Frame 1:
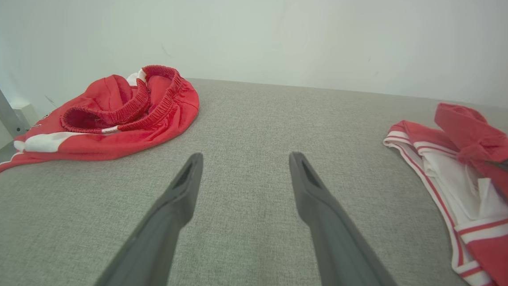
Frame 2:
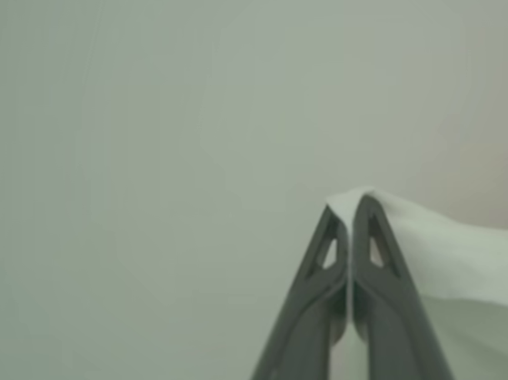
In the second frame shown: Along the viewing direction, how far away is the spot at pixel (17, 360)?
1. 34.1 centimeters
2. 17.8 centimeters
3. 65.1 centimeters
1
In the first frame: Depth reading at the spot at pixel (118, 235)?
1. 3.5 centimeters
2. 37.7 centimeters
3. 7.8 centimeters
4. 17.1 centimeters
4
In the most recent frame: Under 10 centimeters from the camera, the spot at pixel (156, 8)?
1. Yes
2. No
2
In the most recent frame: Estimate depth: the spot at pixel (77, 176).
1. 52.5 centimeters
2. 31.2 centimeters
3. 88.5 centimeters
2
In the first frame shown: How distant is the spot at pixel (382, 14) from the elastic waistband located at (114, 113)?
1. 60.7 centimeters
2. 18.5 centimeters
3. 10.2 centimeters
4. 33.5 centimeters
1
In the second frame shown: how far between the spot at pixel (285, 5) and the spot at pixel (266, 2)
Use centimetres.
1.2 centimeters.
